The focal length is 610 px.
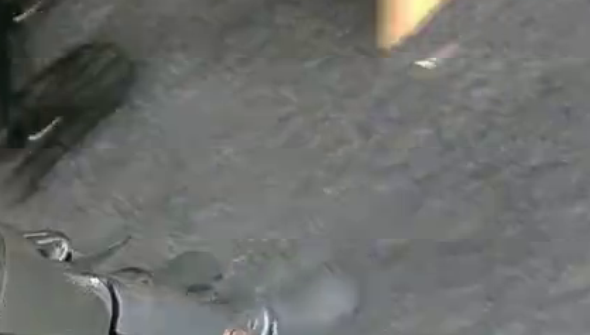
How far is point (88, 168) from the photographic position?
0.69 m

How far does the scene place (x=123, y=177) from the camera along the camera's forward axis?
2.251 feet

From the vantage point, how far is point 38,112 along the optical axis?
0.67m

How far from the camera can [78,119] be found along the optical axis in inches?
26.75

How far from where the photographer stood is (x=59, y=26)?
2.389 feet

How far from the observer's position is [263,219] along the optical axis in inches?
26.18

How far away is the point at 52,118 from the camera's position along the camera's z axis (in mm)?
669

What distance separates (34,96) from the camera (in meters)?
0.67
